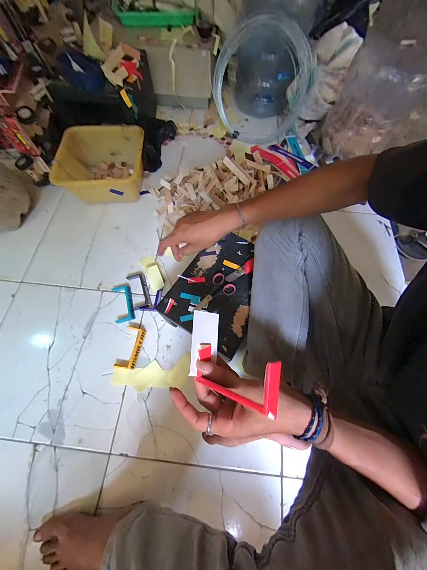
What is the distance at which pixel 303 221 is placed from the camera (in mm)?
398

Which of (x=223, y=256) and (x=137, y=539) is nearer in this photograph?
(x=137, y=539)

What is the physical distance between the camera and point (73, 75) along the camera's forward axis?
658mm

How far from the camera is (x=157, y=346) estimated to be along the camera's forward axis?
1.865 feet

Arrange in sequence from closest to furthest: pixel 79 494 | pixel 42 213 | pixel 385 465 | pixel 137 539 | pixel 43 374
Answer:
1. pixel 385 465
2. pixel 137 539
3. pixel 79 494
4. pixel 43 374
5. pixel 42 213

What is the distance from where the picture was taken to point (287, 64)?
0.75 metres

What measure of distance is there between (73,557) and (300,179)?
794 millimetres

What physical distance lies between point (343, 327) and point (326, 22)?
137.2cm

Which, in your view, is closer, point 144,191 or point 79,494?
point 79,494

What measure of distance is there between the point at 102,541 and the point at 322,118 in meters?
1.41

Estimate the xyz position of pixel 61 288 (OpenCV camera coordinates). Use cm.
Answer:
(-45.8, 1.6, 63.2)

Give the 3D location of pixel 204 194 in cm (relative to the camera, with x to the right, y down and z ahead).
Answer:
(-2.5, -25.7, 61.2)

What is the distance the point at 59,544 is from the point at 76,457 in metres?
0.14

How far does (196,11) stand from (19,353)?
122.4 centimetres

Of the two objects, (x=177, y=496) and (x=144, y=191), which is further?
(x=144, y=191)

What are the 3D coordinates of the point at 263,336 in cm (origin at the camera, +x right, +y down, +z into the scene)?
(10.7, 11.2, 43.1)

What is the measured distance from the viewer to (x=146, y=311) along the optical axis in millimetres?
602

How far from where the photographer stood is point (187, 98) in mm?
943

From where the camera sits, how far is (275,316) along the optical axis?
1.385 ft

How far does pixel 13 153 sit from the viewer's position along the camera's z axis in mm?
667

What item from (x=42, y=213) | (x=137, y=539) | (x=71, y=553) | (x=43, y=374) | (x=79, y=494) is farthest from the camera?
(x=42, y=213)

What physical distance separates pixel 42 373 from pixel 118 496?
348 mm

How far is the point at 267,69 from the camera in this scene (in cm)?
79.9
